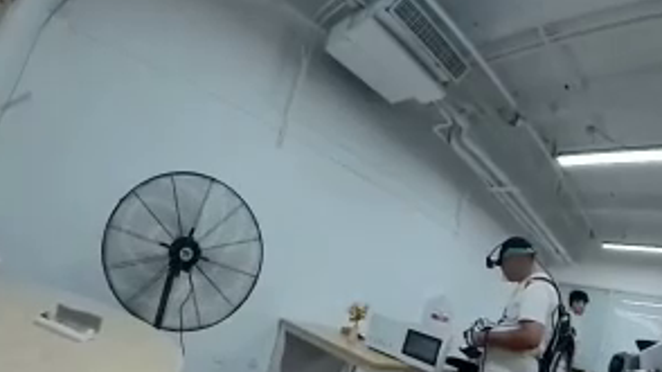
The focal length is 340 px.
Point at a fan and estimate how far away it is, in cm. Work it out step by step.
Position in the image: (181, 240)
Endpoints: (126, 196), (237, 307)
Span in pixels = √((237 - 126)² + (307 - 196)²) = 157 px
Real span ≈ 79.1 cm
Depth = focal length · real span / span in pixels = 340 · 79.1 / 157 = 171.3 cm
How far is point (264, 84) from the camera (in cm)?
251.1
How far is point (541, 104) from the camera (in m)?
3.351
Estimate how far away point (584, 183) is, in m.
4.349
